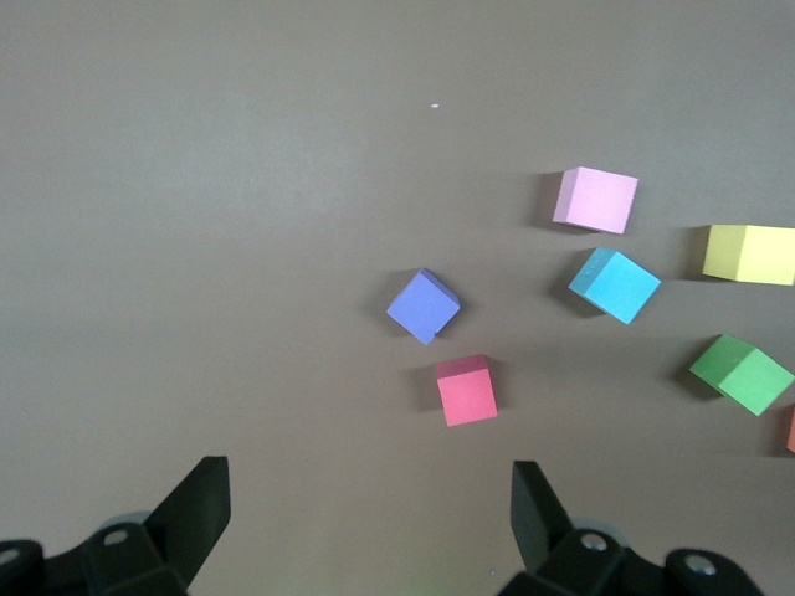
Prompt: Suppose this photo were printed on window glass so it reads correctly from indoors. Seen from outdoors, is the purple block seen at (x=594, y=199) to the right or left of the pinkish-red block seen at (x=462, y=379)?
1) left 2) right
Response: 1

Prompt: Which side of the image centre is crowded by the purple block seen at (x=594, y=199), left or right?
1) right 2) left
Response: 1

